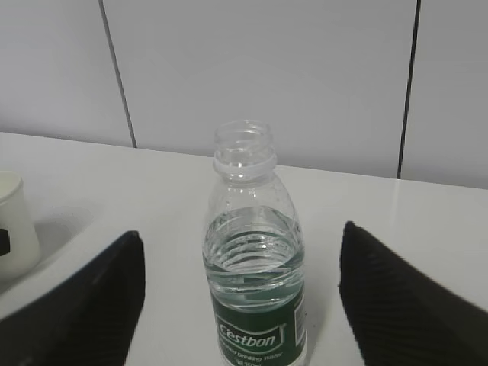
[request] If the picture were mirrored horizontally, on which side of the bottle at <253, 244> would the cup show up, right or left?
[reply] Right
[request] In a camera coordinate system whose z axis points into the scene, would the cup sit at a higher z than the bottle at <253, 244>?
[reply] Yes
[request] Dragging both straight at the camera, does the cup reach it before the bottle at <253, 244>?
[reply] No
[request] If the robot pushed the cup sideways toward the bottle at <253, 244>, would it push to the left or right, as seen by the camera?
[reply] Right
